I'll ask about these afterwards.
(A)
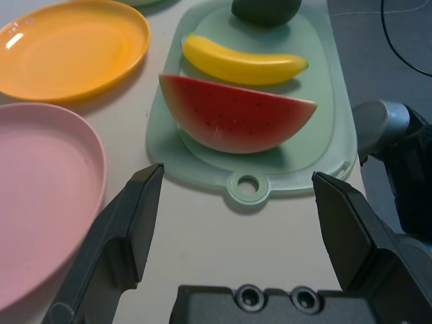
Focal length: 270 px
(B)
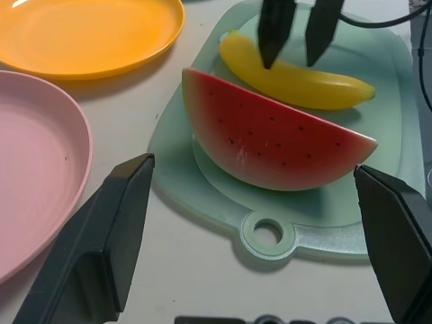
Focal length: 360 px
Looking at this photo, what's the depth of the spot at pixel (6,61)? approximately 290 mm
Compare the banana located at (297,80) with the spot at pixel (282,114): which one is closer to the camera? the spot at pixel (282,114)
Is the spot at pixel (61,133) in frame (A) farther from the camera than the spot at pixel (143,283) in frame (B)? yes
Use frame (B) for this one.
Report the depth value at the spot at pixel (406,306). approximately 88 mm
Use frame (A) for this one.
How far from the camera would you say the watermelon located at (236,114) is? approximately 205 mm
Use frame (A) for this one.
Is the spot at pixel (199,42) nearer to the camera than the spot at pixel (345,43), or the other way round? the spot at pixel (199,42)
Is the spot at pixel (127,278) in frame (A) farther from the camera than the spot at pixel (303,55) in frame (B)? no
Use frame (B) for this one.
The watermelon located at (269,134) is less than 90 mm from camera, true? no
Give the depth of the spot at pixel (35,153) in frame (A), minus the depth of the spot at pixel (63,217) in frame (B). 45 mm
